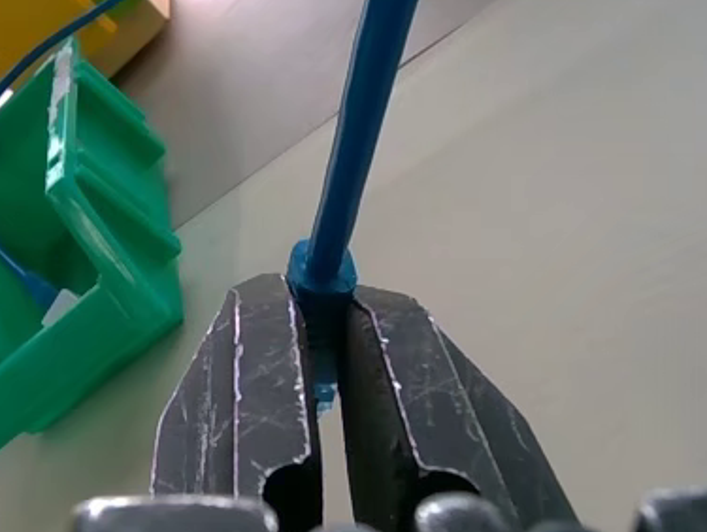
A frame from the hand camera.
1. How far is the point at 176,472 from the point at 700,395? Answer in cm. Return JSON.
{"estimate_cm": 14.6}
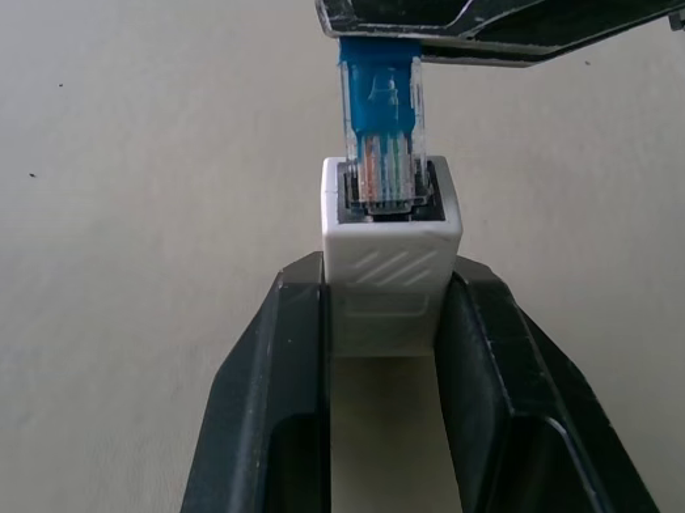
2. How far is the white coupler at 387,270 from the point at 342,282? Answer in cm. Return JSON.
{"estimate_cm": 0.7}
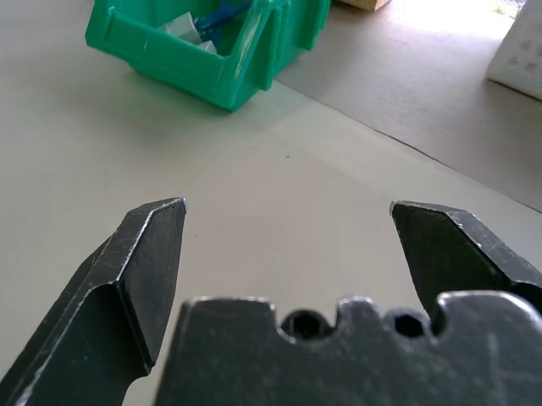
3. How far is the point at 151,38 from the point at 404,47? Answer in cm. Return JSON.
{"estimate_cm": 27.0}
